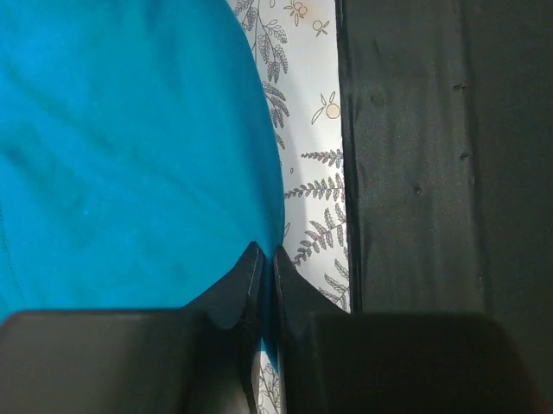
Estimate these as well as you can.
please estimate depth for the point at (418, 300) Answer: approximately 0.177 m
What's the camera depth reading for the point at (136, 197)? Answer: approximately 0.184 m
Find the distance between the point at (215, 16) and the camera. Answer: approximately 0.186 m
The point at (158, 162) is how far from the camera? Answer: approximately 0.183 m
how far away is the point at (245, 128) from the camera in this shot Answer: approximately 0.168 m
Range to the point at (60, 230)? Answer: approximately 0.188 m
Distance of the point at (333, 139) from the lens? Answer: approximately 0.189 m
